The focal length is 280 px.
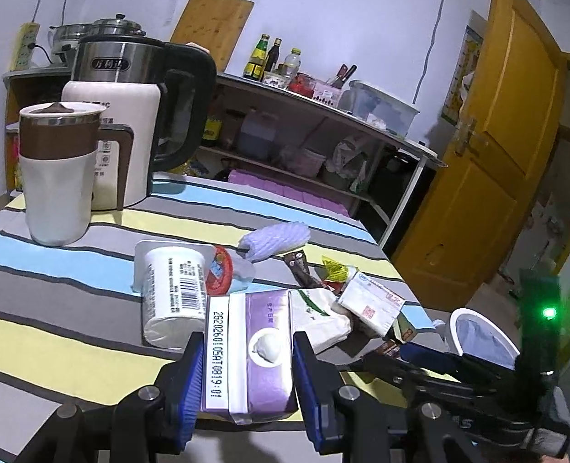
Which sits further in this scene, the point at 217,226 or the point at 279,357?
the point at 217,226

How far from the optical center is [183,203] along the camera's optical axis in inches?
14.16

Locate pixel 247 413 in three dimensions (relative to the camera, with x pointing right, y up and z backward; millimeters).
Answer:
(-12, -65, -85)

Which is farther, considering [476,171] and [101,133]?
[476,171]

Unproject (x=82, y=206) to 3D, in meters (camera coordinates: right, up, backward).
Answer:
(-0.186, 0.029, -0.212)

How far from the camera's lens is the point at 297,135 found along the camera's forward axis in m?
1.146

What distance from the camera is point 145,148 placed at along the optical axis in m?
0.298

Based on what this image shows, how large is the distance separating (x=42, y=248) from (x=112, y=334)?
12.7 centimetres

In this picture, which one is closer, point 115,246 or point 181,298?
point 181,298

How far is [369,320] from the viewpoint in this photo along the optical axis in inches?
8.13

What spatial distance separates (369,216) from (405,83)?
2.343ft

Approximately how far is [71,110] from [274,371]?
265 mm

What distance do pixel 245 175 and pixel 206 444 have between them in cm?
108.5

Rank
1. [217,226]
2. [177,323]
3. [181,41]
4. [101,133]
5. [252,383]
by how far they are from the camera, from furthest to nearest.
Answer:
[181,41], [217,226], [101,133], [177,323], [252,383]

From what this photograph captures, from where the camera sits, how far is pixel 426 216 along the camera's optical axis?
3.460 feet

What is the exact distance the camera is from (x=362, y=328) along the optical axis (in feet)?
0.836

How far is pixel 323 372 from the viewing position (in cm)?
8.7

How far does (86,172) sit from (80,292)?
10.7 cm

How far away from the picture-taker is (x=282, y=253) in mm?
334

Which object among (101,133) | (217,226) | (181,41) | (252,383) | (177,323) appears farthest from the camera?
(181,41)

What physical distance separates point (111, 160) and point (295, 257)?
0.776 feet

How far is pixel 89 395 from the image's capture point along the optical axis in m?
0.113

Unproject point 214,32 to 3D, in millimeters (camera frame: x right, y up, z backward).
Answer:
(-264, 874, -968)
